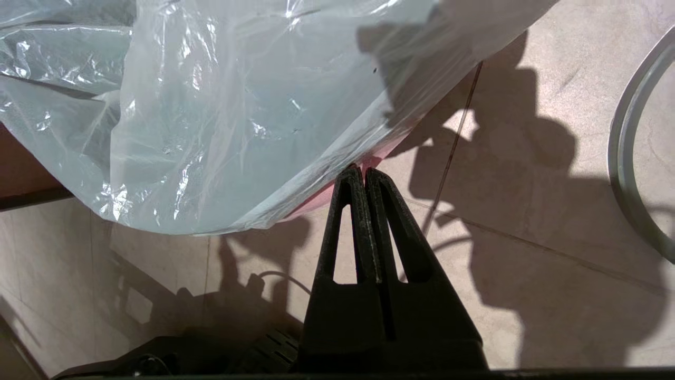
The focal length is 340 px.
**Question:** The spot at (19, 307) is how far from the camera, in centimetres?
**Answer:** 89 cm.

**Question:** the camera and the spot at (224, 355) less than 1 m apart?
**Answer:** Yes.

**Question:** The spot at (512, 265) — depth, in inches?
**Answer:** 13 in.

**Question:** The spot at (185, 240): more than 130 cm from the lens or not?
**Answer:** No.

